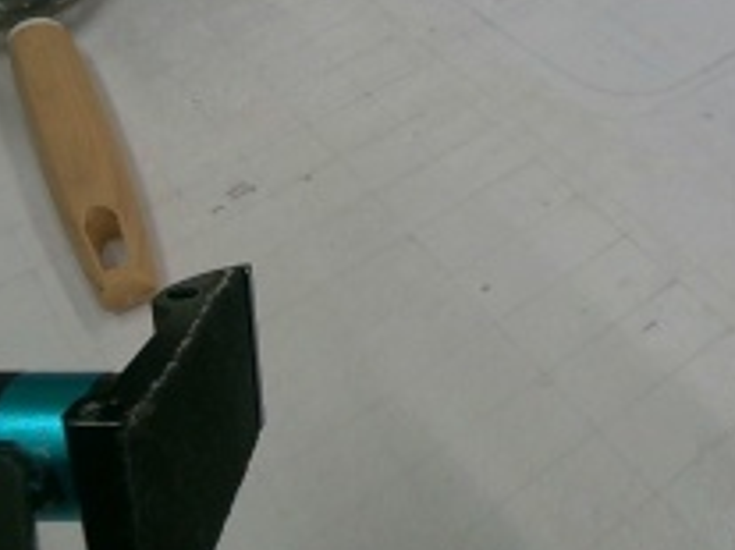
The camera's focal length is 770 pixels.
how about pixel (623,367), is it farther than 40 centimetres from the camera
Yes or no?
No.
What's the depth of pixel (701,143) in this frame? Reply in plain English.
Close to 23.2 centimetres.
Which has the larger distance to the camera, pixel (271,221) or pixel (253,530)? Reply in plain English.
The farther one is pixel (271,221).
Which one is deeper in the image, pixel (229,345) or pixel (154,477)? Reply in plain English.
I think pixel (229,345).
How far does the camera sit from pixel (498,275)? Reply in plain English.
The depth is 21.2 centimetres.
